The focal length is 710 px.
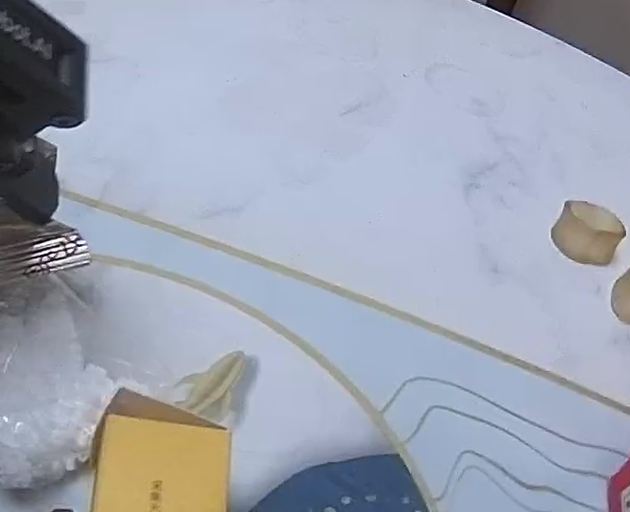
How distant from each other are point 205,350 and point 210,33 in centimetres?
19.8

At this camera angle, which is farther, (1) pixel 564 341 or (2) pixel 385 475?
(1) pixel 564 341

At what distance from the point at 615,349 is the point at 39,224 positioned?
0.218 metres

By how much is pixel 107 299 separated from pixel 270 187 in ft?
0.279

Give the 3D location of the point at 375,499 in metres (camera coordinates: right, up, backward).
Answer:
(0.019, -0.069, -0.199)

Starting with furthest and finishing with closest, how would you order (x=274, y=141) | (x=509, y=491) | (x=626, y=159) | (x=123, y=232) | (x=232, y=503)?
(x=626, y=159)
(x=274, y=141)
(x=123, y=232)
(x=509, y=491)
(x=232, y=503)

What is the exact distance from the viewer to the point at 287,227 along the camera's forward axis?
0.877 feet

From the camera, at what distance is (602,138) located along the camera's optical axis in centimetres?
38.3

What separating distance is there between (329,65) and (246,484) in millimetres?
231

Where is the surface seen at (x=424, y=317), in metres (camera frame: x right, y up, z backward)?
(0.039, -0.021, -0.253)

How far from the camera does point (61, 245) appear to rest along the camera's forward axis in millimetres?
192

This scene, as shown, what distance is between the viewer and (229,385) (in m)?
0.213

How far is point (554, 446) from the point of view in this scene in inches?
9.04

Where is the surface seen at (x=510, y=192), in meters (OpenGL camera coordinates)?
(0.090, 0.030, -0.319)

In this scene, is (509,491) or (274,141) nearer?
(509,491)

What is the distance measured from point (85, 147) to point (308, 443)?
148mm

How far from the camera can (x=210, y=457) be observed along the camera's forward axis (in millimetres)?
160

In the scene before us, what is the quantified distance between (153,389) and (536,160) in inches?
9.02

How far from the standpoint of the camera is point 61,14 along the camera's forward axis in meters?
0.342

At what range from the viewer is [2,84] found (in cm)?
12.4

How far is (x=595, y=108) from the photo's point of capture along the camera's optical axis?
16.02 inches

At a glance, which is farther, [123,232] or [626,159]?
[626,159]

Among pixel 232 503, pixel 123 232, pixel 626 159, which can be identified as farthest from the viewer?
pixel 626 159
